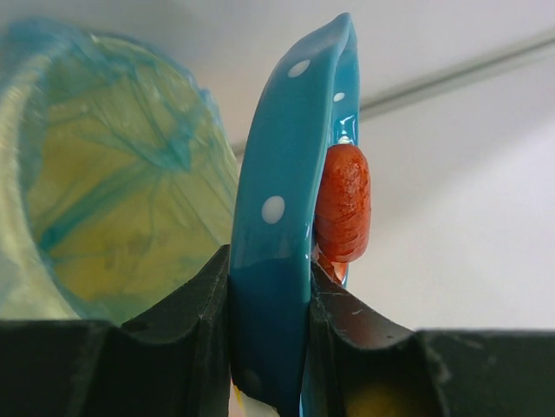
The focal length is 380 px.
Q: Give me the range from the camera to the point at x=281, y=167. [centimeters]
A: 11
Q: The point at x=385, y=38 is further than the point at x=285, y=362 by how much? [centimeters]
A: 30
Q: Quick one: depth of the point at x=55, y=75? [centimeters]
A: 23
Q: Can you tell if the point at x=353, y=314 is more than 4.2 cm away from the camera?
A: yes
Q: what depth is the point at x=447, y=208 at
[centimeters]
A: 63
Q: The point at x=316, y=149 is how far from the camera? [centimeters]
A: 10
